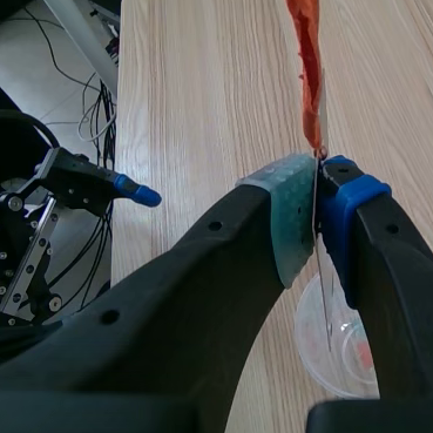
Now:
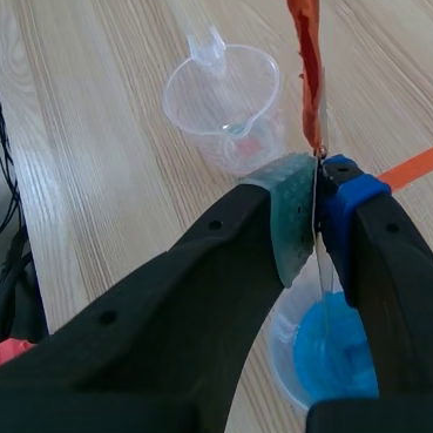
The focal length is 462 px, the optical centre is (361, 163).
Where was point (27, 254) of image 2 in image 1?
hidden
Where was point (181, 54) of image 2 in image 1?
hidden
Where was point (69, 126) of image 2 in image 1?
hidden
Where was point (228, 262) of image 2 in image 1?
on the gripper
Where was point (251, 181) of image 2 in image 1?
on the gripper
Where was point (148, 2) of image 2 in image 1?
[284, 118]
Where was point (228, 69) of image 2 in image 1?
hidden
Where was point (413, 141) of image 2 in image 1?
out of view
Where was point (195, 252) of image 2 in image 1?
on the gripper
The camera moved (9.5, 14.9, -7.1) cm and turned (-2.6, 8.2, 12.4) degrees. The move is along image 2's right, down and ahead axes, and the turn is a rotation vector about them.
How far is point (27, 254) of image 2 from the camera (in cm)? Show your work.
Same point in image 1: hidden, so can't triangulate
Depth ≈ 63.5 cm
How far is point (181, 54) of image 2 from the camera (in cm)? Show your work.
Same point in image 1: hidden, so can't triangulate
Depth ≈ 50.5 cm
